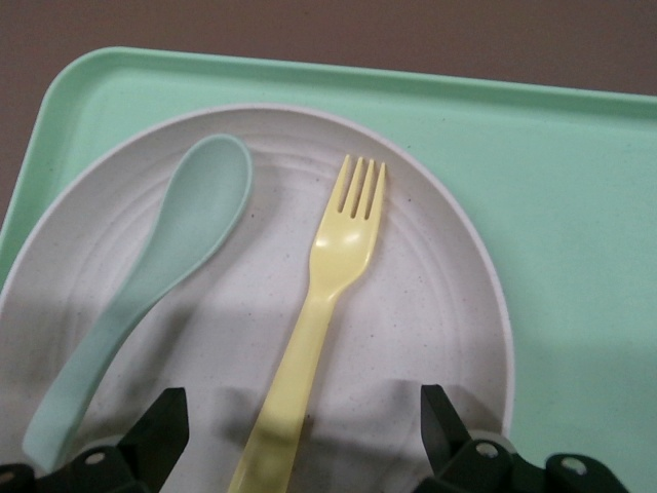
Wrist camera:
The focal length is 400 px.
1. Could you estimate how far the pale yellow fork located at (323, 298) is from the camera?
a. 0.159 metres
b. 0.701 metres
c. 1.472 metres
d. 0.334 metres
a
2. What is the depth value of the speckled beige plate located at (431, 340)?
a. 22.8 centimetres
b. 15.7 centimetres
b
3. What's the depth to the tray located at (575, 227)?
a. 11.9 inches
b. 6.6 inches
b
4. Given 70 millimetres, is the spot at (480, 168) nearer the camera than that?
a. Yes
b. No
b
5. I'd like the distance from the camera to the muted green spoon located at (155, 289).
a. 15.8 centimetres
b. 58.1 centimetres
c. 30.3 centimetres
a
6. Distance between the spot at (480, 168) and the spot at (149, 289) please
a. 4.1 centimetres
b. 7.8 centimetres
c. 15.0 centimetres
c
